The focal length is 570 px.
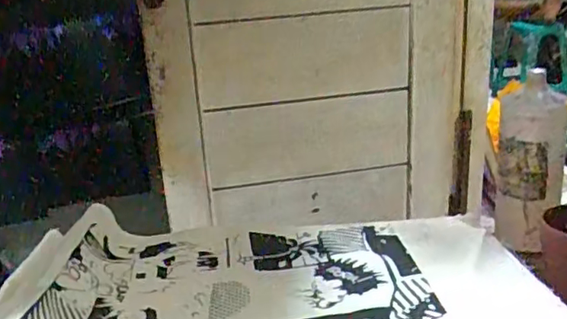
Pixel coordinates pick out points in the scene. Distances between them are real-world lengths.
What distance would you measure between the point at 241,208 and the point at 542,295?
122.2 centimetres

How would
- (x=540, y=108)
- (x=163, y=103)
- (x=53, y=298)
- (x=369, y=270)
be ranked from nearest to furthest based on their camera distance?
1. (x=53, y=298)
2. (x=369, y=270)
3. (x=540, y=108)
4. (x=163, y=103)

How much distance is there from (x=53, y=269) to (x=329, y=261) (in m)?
0.309

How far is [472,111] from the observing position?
5.828ft

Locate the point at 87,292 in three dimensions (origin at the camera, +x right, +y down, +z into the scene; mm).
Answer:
(-214, 146, 628)

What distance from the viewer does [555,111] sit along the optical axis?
745mm

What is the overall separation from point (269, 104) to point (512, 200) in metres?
0.878

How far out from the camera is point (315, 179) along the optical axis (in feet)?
5.562

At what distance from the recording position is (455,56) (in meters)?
1.722

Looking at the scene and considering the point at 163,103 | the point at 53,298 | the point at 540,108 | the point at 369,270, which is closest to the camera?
the point at 53,298

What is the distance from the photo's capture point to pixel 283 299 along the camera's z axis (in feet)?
1.979

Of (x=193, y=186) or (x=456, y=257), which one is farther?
(x=193, y=186)

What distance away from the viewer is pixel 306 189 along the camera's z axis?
1.698 metres

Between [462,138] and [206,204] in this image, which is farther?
[462,138]

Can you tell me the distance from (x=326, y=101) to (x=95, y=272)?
101.2 cm

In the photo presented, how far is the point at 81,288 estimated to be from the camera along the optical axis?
24.95 inches

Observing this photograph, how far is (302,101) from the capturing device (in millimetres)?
1550

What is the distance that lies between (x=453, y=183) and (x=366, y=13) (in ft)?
2.392

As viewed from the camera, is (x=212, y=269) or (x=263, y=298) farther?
(x=212, y=269)

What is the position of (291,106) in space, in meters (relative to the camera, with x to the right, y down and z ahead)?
(0.022, -0.145, 1.554)

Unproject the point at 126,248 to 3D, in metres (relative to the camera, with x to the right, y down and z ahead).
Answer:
(-0.203, 0.115, 0.741)

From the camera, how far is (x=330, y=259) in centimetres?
67.5

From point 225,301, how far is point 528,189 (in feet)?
1.410
